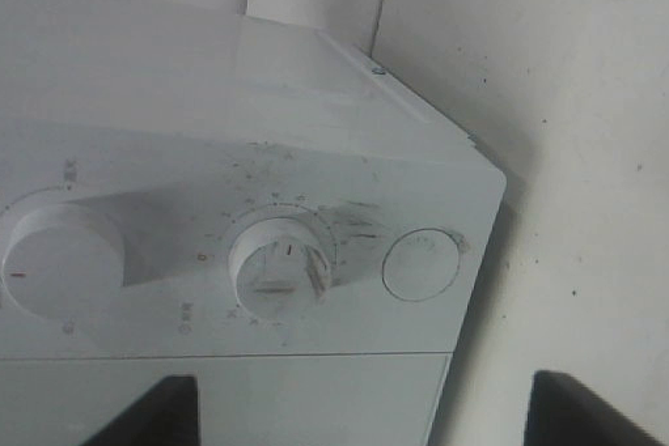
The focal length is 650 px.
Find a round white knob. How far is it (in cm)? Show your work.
Position in the image: (278, 263)
Opposite edges: (263, 220), (295, 316)
Apparent span = sqrt((295 - 263)^2 + (316 - 220)^2) = 101 px
Real span: about 3.8 cm
Depth = focal length * real span / apparent span = 650 * 3.8 / 101 = 24.5 cm
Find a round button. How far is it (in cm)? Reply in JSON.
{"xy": [420, 266], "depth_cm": 27.5}
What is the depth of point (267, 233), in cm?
23.9
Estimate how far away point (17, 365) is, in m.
0.244
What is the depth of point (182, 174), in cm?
23.0
